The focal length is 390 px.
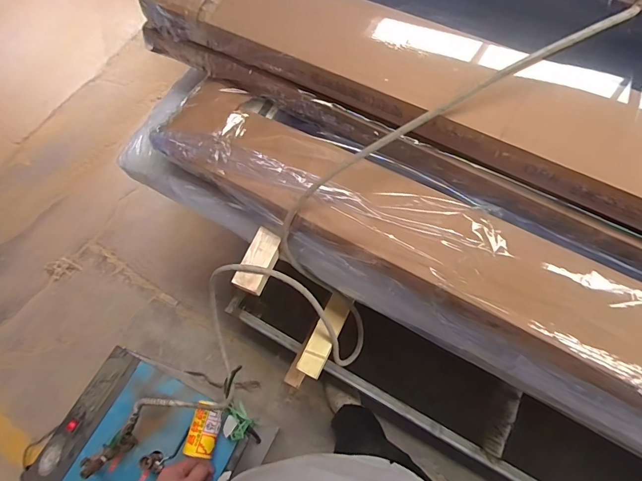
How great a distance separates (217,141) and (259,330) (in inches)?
33.55

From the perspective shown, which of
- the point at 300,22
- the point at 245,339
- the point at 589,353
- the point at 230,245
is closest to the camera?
the point at 589,353

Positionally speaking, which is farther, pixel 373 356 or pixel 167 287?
pixel 167 287

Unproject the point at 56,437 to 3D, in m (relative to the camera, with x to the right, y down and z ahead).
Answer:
(-0.623, 0.464, 0.925)

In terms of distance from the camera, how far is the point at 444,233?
0.669 m

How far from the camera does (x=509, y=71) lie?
2.058 feet

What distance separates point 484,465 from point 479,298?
0.833 m

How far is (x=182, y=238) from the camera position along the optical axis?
173.9cm

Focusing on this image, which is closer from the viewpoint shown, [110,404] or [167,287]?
[110,404]

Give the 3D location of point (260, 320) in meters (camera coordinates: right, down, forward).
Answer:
(-0.232, 0.306, 1.502)

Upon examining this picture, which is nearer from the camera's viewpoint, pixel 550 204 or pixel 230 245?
pixel 550 204

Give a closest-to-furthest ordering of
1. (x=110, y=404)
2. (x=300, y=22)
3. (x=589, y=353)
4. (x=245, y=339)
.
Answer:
(x=589, y=353) < (x=300, y=22) < (x=110, y=404) < (x=245, y=339)

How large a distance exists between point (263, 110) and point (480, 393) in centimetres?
116.3

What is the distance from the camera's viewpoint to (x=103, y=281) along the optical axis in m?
1.789

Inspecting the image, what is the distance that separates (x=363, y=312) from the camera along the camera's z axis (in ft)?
5.140

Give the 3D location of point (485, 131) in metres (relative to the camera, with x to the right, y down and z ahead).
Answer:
(0.274, -0.182, 0.656)

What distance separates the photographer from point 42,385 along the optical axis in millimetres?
1677

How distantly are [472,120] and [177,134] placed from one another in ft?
1.962

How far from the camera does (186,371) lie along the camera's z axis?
1565 millimetres

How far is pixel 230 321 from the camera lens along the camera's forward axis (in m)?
1.495

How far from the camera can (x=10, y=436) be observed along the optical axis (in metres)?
1.652

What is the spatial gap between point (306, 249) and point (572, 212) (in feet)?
1.665

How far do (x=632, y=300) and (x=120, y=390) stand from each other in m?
1.046
